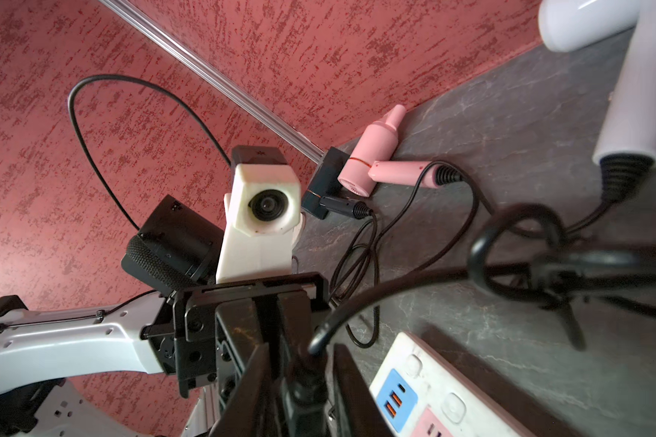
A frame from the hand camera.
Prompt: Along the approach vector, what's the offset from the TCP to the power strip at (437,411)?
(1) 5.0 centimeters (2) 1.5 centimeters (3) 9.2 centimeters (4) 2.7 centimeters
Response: 1

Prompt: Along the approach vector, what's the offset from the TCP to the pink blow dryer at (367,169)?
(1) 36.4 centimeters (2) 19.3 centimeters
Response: 1

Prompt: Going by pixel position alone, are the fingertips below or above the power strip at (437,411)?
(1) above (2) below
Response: 1

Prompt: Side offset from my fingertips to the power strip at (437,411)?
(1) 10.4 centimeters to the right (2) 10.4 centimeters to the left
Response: 1

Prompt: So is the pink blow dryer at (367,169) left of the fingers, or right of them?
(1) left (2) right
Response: 2

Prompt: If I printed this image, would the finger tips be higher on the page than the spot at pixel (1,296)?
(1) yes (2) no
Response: 2

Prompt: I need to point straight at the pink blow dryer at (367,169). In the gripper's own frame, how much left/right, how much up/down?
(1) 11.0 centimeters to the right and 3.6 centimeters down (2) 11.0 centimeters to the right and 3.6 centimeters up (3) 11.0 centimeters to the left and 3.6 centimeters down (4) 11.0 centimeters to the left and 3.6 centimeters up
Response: 1

